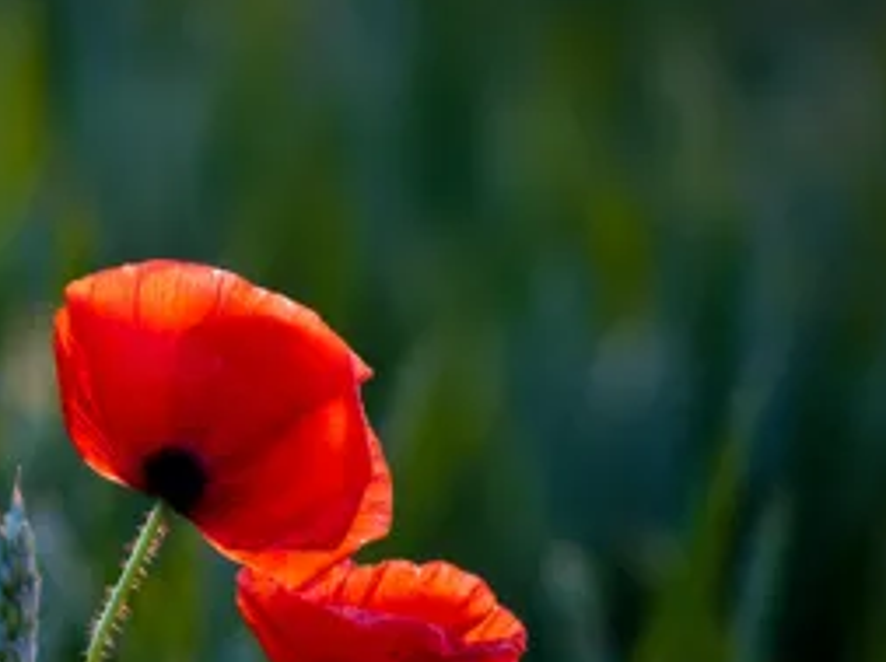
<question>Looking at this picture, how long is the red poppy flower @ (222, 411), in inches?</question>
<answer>2.7 inches</answer>
